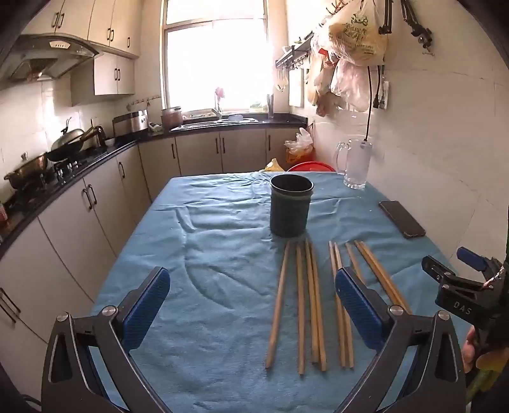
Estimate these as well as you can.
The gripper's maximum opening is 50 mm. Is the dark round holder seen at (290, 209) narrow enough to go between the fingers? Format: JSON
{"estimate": false}
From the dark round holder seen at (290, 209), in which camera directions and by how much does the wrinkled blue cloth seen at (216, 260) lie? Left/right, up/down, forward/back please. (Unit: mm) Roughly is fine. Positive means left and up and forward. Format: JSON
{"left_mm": 130, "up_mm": -88, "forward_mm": -19}
